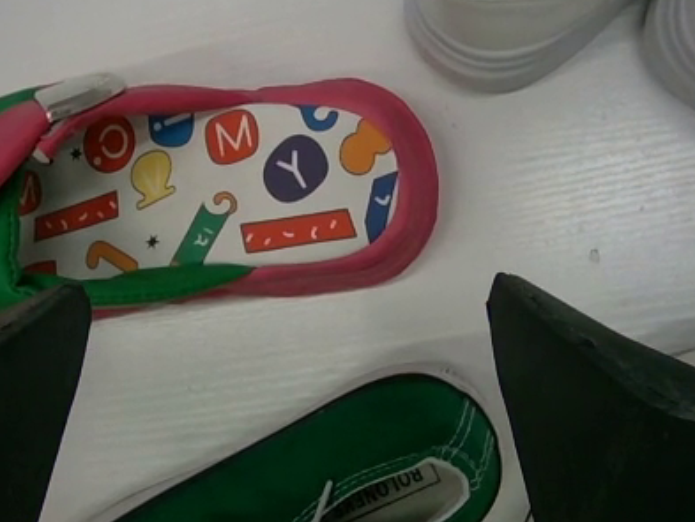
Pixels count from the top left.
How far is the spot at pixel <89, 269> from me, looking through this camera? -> 29.0cm
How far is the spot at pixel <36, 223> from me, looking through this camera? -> 29.7cm
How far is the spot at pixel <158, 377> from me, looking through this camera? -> 31.6cm
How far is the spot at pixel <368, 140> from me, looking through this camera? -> 26.0cm
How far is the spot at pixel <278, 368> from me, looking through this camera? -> 30.4cm
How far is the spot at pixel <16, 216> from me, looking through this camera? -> 24.7cm
